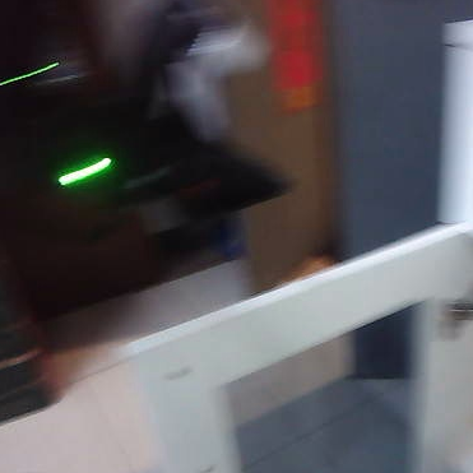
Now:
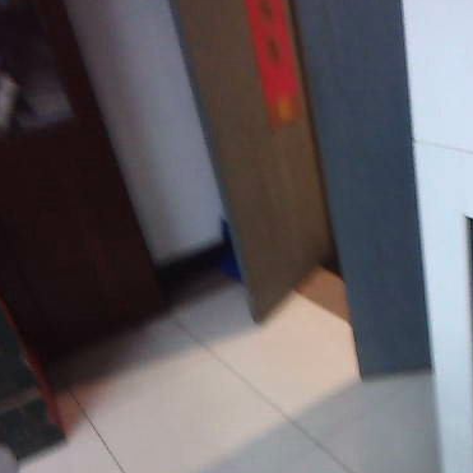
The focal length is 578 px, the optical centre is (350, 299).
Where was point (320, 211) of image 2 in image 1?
[330, 194]
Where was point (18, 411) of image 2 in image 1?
[13, 368]
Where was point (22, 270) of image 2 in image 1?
[26, 223]
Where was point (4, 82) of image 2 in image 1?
hidden
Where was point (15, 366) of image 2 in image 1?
[15, 325]
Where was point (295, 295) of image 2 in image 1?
[294, 276]
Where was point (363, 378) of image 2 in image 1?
[355, 373]
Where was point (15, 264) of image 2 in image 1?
[20, 216]
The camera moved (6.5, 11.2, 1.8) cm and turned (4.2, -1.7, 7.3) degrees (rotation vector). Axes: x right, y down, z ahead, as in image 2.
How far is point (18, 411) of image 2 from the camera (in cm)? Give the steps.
In image 1: (13, 368)
Lens distortion: small
With the camera's turn undone = (13, 368) rotated by (-4.2, 1.7, -7.3) degrees = (45, 451)
Shift in y = 451 − 411 = 40 px
Pixels from centre = 451 − 299 = 152 px
Depth = (focal length × move down − pixels from centre × move ahead) / shift = (578 × 11.2 − 152 × 1.8) / 40 = (6473.6 − 273.6) / 40 = 6200 / 40 = 155.0 cm
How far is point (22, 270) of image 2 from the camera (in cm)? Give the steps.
In image 1: (26, 223)
Lens distortion: small
With the camera's turn undone = (26, 223) rotated by (-4.2, 1.7, -7.3) degrees = (45, 306)
Shift in y = 306 − 270 = 36 px
Pixels from centre = 306 − 299 = 7 px
Depth = (focal length × move down − pixels from centre × move ahead) / shift = (578 × 11.2 − 7 × 1.8) / 36 = (6473.6 − 12.6) / 36 = 6461 / 36 = 179.5 cm
